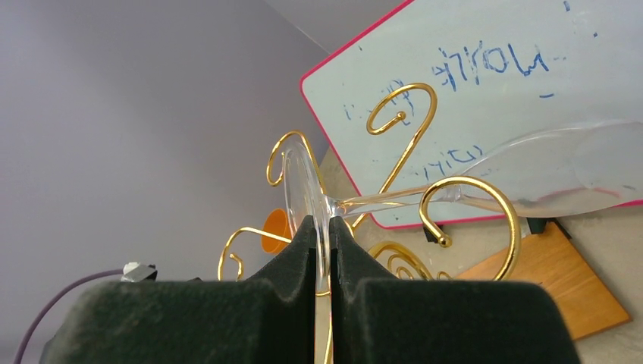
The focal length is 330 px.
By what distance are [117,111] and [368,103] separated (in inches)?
19.81

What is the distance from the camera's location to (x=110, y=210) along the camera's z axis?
67.5 centimetres

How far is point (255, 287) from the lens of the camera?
0.035 metres

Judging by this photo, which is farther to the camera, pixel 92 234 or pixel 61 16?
pixel 92 234

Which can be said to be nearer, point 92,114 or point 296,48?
point 92,114

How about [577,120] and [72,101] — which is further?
[72,101]

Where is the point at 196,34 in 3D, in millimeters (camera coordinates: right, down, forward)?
(-274, -320, 684)

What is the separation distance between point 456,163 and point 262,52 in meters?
0.539

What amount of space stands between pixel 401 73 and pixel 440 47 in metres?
0.058

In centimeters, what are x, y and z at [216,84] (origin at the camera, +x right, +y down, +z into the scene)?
(-24.6, -22.8, 72.6)

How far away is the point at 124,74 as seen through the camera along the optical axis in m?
0.635

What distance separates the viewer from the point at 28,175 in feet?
1.950

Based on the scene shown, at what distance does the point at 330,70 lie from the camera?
18.75 inches

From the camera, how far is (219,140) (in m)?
0.758

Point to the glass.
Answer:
(561, 171)

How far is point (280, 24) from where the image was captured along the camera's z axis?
2.525ft

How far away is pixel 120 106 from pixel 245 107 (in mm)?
253

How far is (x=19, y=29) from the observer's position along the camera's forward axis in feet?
1.806
